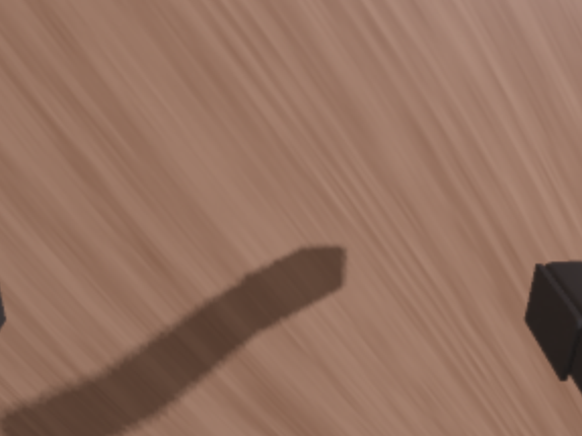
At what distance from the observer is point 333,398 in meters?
0.193

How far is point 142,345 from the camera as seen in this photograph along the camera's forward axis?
0.179 m

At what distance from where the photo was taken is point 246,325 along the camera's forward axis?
0.179 metres

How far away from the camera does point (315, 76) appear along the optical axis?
15.2 centimetres

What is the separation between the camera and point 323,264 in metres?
0.173

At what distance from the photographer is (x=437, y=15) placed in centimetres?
14.8

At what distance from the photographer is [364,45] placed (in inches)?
5.90

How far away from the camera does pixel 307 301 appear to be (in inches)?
7.00

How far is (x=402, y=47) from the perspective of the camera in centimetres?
15.1
